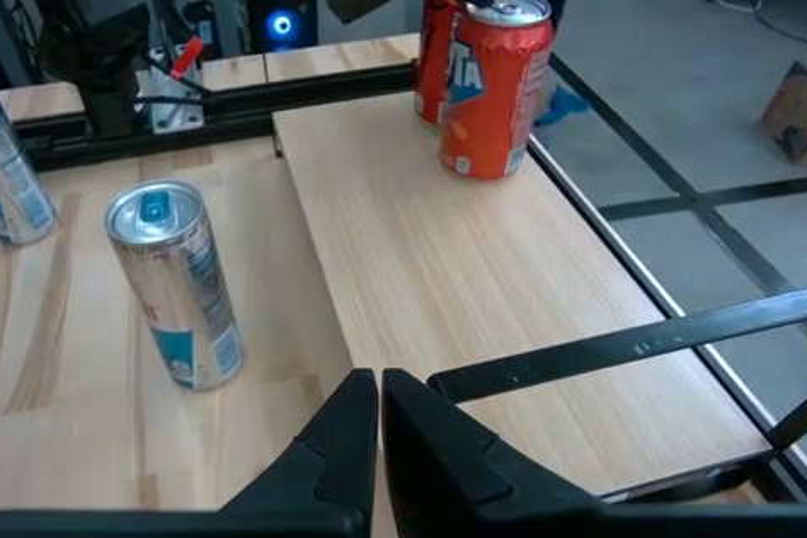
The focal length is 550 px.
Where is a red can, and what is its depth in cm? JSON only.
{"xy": [503, 40], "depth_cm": 35.0}
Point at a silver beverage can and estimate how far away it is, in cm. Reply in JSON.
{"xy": [159, 220], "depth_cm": 28.2}
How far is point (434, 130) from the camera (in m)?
0.486
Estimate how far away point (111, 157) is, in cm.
55.0
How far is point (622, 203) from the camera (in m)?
1.761
